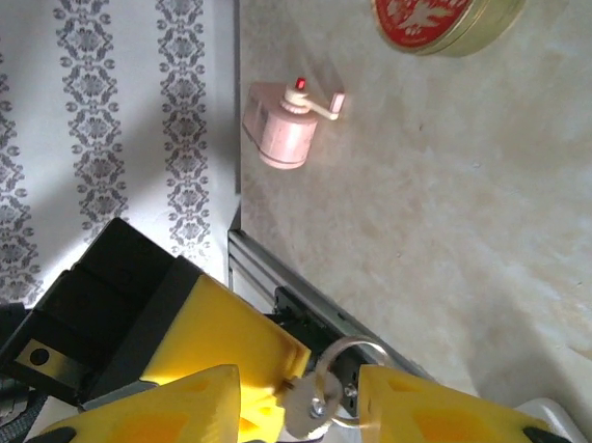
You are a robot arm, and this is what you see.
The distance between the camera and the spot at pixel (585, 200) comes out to 8.4in.
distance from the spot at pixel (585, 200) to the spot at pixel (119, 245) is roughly 9.0in
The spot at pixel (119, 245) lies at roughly 6.4in from the camera.
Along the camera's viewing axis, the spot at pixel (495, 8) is 8.8in out.
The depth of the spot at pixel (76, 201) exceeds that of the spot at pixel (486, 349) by 13.3in.
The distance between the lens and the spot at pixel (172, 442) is 2.4in.
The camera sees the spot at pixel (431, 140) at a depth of 11.9in.
